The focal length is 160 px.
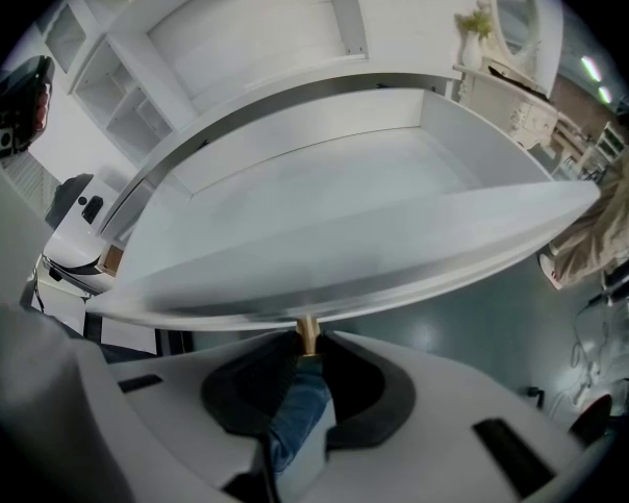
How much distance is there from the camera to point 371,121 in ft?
0.769

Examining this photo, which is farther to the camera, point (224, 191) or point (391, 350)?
point (224, 191)

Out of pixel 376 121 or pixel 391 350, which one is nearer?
pixel 391 350

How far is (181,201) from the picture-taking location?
286 mm

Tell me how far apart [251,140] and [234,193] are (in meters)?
0.106

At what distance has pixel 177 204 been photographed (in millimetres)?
276

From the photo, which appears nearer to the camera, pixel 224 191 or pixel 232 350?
pixel 232 350

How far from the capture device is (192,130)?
17.0 cm

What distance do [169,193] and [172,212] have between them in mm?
44

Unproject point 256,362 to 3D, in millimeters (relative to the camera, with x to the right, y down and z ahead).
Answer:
(-26, 50, 59)

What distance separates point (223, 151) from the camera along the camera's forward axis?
0.252m

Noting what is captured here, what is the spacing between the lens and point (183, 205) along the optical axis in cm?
29.2

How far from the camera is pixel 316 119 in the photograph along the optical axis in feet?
0.751

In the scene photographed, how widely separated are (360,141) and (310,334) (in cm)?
29.9

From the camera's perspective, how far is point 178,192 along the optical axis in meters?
0.275

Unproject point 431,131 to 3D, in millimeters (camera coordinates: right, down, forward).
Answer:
(220, -225, 215)

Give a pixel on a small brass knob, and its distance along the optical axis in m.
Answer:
(306, 332), 0.100 m

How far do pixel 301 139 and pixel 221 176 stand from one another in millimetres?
187
